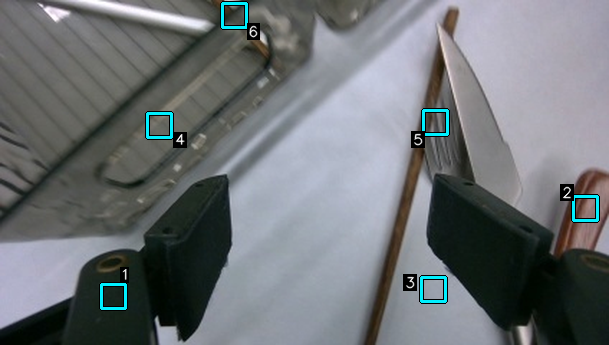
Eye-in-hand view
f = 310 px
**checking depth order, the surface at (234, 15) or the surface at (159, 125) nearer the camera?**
The surface at (234, 15)

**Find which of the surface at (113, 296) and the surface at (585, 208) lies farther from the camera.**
The surface at (585, 208)

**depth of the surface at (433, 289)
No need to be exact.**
About 6 in

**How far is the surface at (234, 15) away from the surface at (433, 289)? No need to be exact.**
About 6 in

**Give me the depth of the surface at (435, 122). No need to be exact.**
About 7 in

